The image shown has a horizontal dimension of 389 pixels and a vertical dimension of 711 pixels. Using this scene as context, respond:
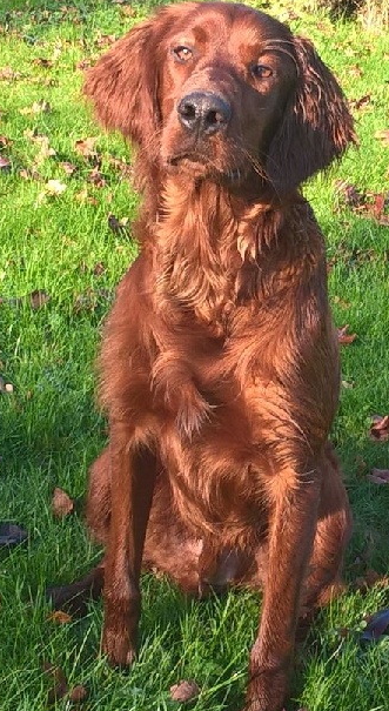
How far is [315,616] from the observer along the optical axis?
3105 millimetres

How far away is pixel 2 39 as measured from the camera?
29.2 ft

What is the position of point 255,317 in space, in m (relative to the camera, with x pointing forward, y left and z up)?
(2.69, -0.17, 0.10)

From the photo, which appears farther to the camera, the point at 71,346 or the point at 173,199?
the point at 71,346

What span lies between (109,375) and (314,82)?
3.31ft

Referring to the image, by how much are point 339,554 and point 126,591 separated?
0.74 meters

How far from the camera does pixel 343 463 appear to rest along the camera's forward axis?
388 centimetres

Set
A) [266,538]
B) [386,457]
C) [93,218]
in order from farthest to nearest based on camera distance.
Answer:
[93,218], [386,457], [266,538]

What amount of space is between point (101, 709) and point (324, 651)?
0.73 meters

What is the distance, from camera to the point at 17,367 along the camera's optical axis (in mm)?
3976

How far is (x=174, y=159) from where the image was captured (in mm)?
2597

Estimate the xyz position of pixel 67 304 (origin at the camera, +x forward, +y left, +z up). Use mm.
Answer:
(4404, 562, 224)

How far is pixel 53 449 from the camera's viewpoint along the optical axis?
3.63m

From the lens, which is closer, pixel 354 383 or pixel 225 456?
pixel 225 456

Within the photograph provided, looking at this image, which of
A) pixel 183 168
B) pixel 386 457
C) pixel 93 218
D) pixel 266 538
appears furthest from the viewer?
pixel 93 218

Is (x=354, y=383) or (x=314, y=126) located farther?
(x=354, y=383)

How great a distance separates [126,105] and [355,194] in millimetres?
3405

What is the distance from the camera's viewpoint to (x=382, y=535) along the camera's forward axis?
3503mm

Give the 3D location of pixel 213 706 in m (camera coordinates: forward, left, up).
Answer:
(2.46, -0.05, -0.88)

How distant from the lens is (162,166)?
2.70 meters

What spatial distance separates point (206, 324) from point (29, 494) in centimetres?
99

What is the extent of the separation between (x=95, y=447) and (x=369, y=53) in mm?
7578

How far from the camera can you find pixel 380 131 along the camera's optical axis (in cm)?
746
